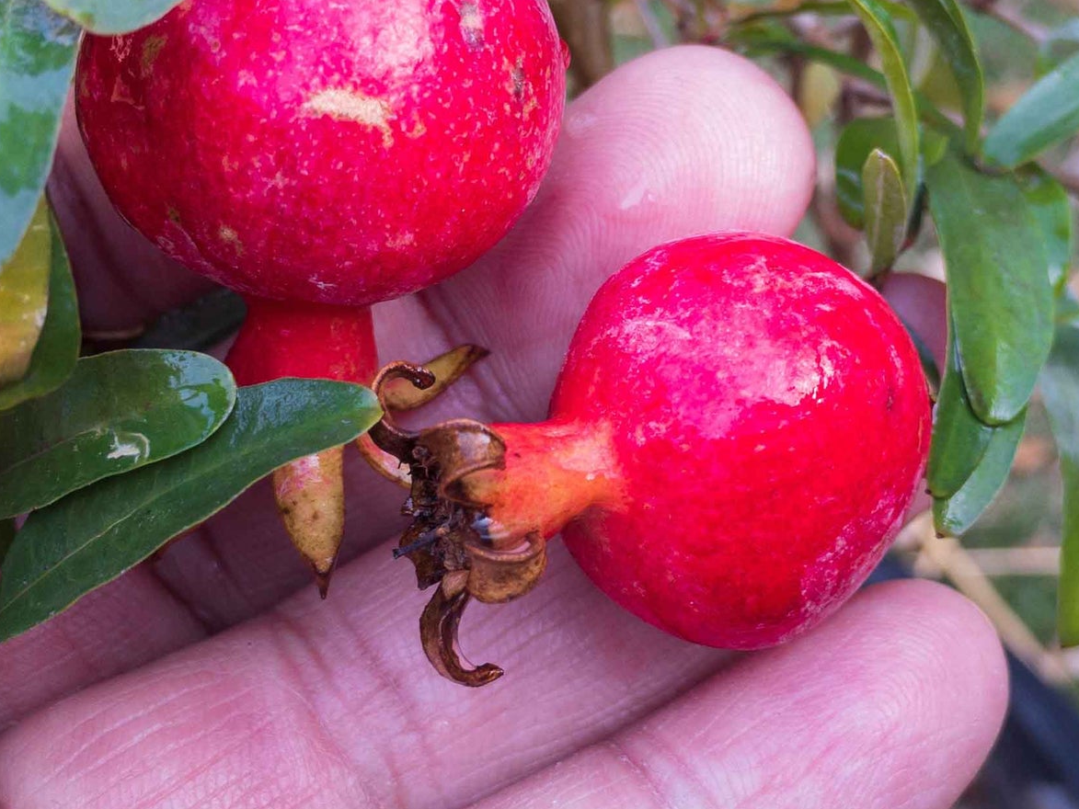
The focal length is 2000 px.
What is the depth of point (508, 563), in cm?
16.6
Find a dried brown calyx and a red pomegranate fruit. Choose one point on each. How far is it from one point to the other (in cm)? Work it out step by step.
Dried brown calyx: pixel (450, 519), depth ≈ 16.8 cm
Red pomegranate fruit: pixel (333, 111), depth ≈ 15.3 cm
Offset across the image ≈ 3.3 cm
Depth offset = 16.8 - 15.3 = 1.5 cm
Distance = sqrt(offset across the image^2 + depth offset^2) = sqrt(3.3^2 + 1.5^2) = 3.6 cm
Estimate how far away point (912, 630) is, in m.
0.202
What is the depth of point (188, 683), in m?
0.205
